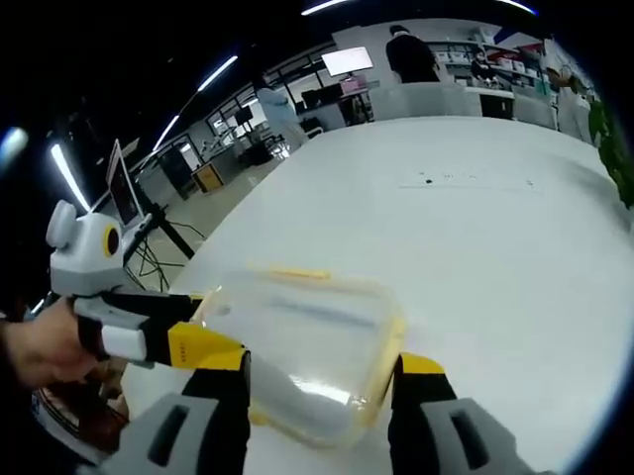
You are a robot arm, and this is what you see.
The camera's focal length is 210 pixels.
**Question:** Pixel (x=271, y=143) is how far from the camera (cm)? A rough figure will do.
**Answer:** 399 cm

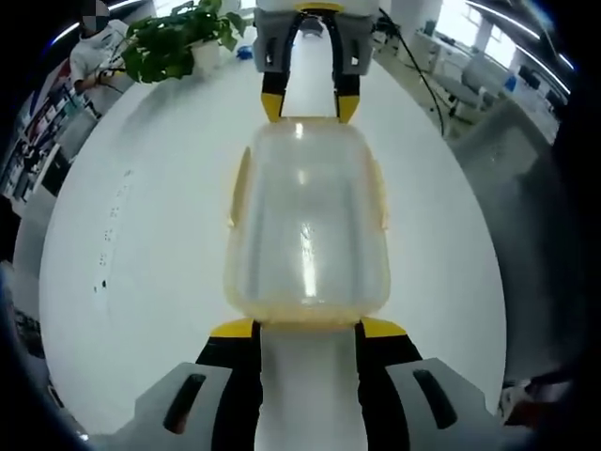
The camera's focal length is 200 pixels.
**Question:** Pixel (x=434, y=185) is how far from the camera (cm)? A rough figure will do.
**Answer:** 24 cm

